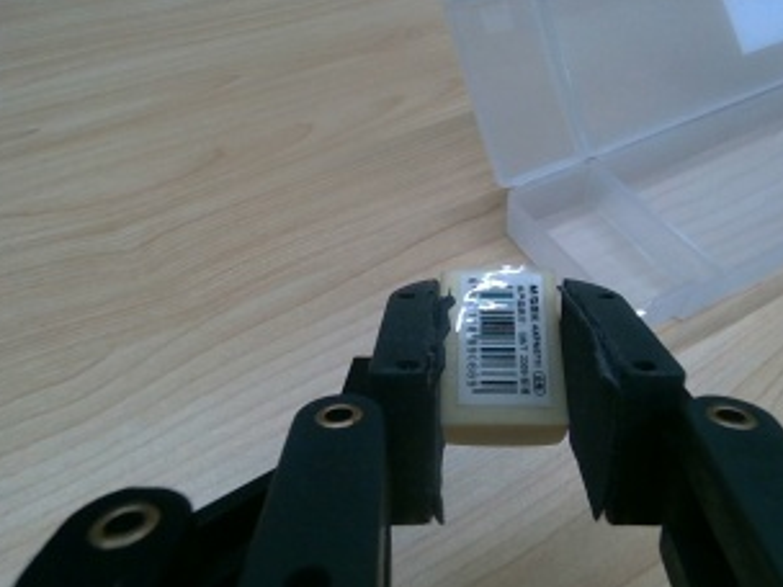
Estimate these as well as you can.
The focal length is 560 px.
(1) How do I get the box lid at pixel column 598, row 63 to the location of the small white eraser at pixel column 503, row 390? Answer in camera directions: left/right, up/down, forward/back. In centimeters, please. Count right and up and forward as positive.
Solution: -5.2, -11.0, -13.0
(2) Does the white label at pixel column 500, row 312 measure more than 4 cm in width? (yes/no)
Solution: no
(3) Which way, up or down in the image, would the box lid have to slide to end up at the white label?
Solution: down
(4) In this wrist-camera image, is the box lid closer to the camera than the white label or farther from it?
Solution: farther
